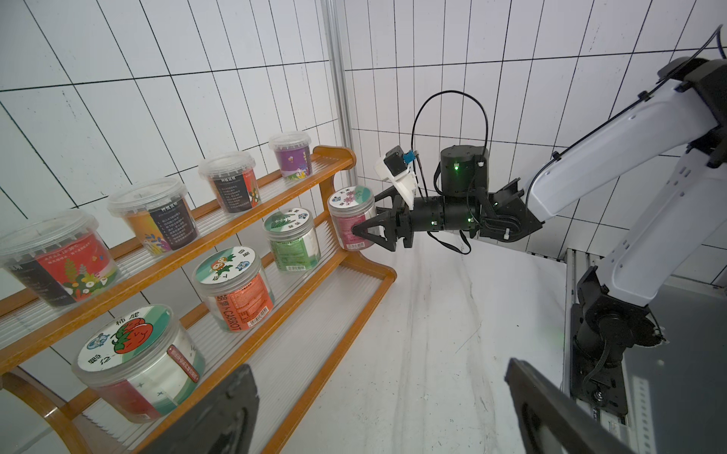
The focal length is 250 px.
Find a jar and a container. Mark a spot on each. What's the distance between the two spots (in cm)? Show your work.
Jar: at (231, 281), depth ≈ 31.6 cm
Container: at (140, 361), depth ≈ 24.8 cm
Offset in the image plane ≈ 7.8 cm
Depth offset = 31.6 - 24.8 = 6.8 cm
Straight-line distance = √(offset in the image plane² + depth offset²) = √(7.8² + 6.8²) = 10.3 cm
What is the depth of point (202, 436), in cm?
6.9
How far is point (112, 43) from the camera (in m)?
0.401
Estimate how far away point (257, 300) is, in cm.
35.4
